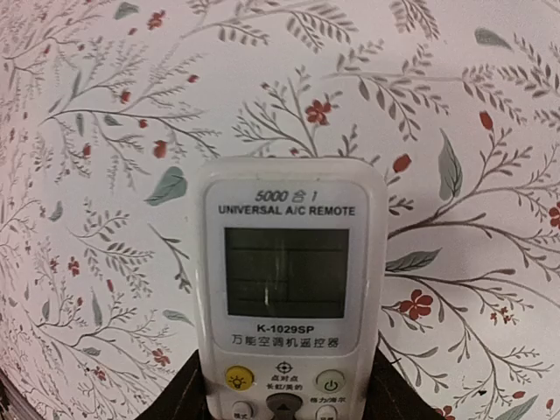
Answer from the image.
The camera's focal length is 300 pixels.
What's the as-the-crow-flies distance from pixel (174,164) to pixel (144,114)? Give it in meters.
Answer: Close to 0.04m.
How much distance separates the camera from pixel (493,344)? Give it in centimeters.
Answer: Roughly 12cm.
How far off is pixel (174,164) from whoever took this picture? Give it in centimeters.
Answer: The camera is 17cm from pixel (174,164).
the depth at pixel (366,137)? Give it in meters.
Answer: Around 0.14m.
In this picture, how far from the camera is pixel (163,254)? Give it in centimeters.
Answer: Around 17cm.
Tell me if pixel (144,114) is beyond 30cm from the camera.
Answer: No.
